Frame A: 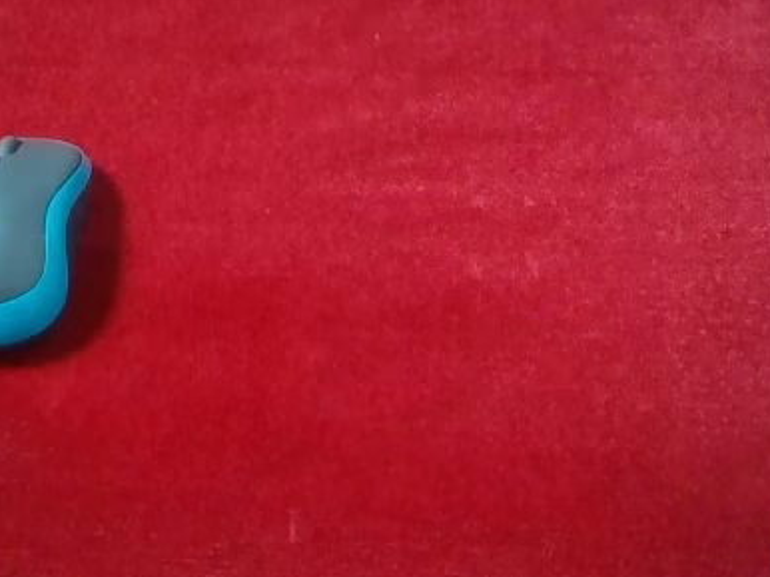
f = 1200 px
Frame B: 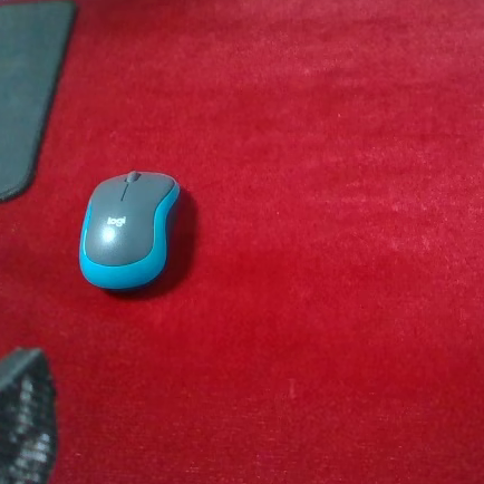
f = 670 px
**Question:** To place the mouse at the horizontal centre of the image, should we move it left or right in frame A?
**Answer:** Right

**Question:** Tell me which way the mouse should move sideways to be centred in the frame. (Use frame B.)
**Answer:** Right

